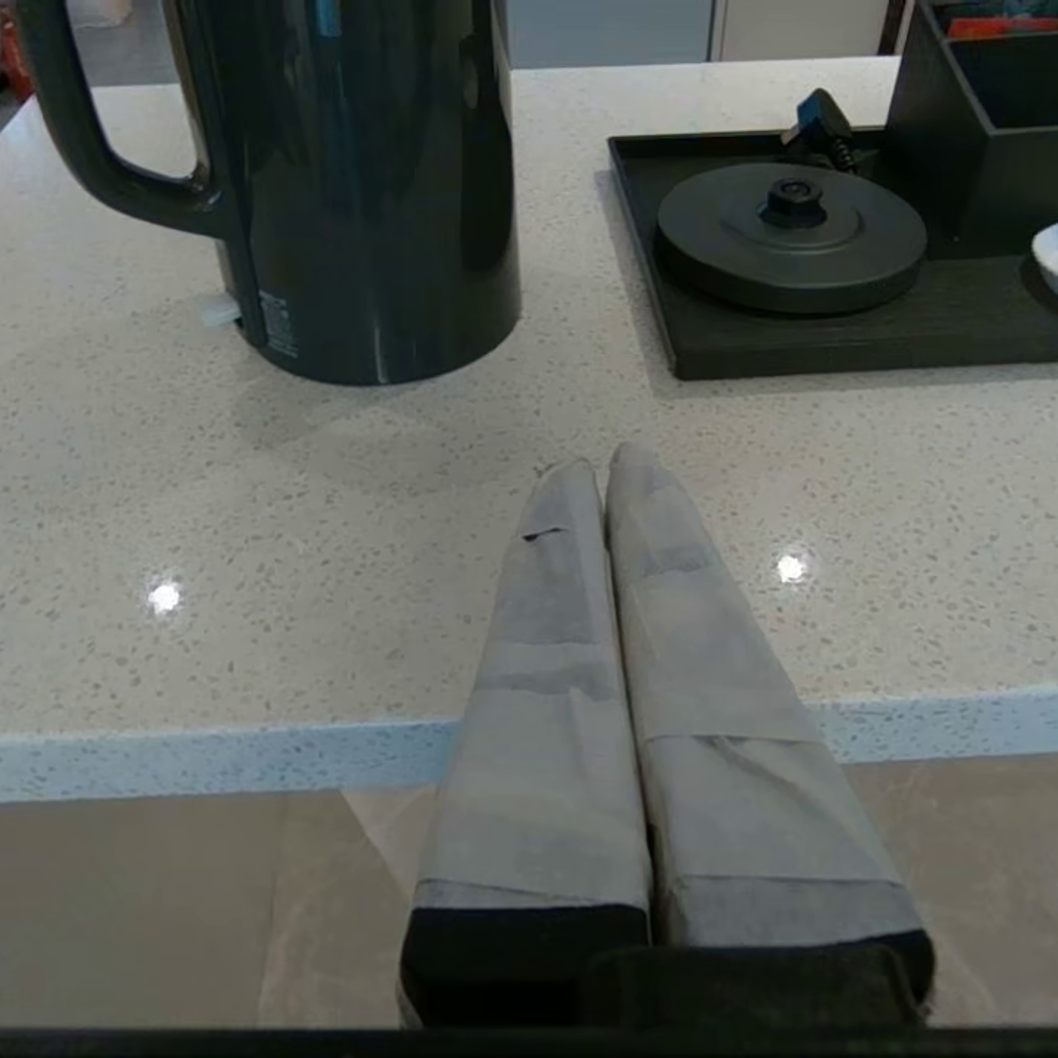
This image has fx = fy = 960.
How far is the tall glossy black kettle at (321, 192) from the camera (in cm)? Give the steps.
Physical size: about 16.7 cm
Opposite edges: (90, 192), (513, 192)
Apparent size = 513 - 90 = 423 px
Depth = focal length * physical size / apparent size = 960 * 16.7 / 423 = 37.9 cm
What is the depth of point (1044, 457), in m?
0.40
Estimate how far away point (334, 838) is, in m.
1.22
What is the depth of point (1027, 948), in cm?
109.1
